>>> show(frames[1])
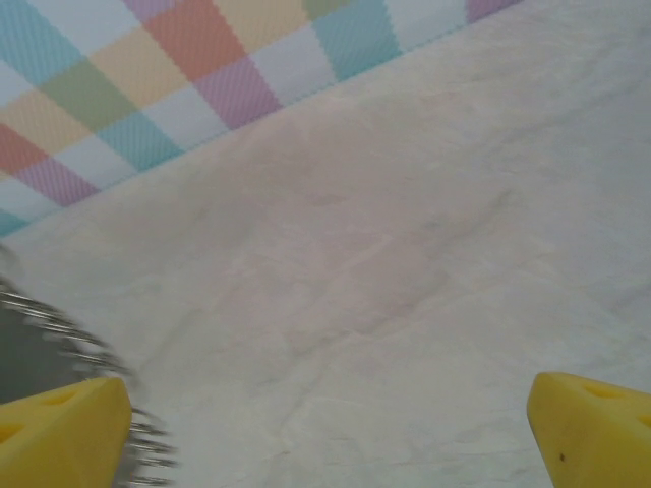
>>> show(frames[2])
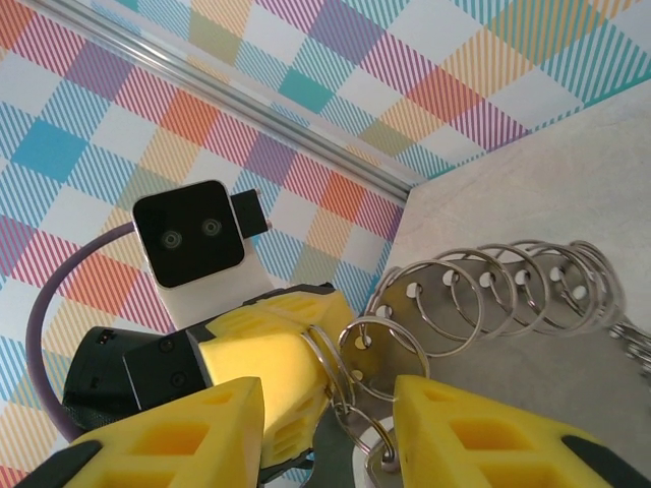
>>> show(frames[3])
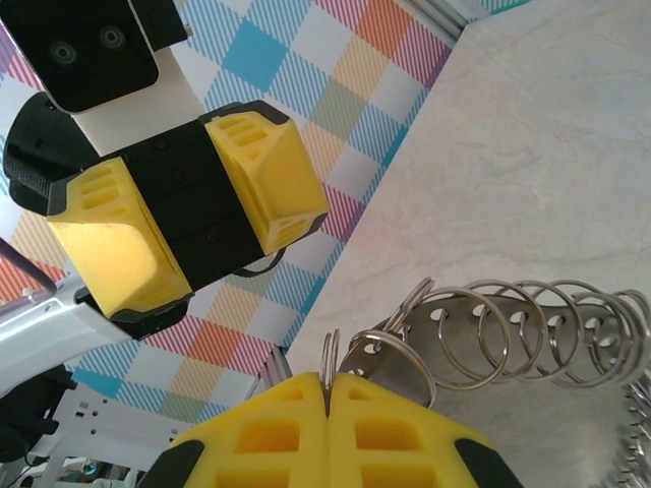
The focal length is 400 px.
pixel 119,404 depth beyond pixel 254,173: 33.7 cm.
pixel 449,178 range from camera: 56.6 cm.
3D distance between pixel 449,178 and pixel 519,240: 17.5 cm.
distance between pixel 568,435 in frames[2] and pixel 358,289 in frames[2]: 79.7 cm.
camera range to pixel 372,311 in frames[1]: 35.6 cm.
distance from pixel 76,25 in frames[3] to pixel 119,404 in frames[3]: 42.2 cm.
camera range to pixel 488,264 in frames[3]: 44.1 cm.
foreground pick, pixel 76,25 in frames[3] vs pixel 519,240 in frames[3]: Pixel 76,25 in frames[3].
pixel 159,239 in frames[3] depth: 10.7 cm.
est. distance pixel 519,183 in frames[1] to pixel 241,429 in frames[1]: 33.1 cm.
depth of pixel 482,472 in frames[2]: 5.7 cm.
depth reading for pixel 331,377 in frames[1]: 34.3 cm.
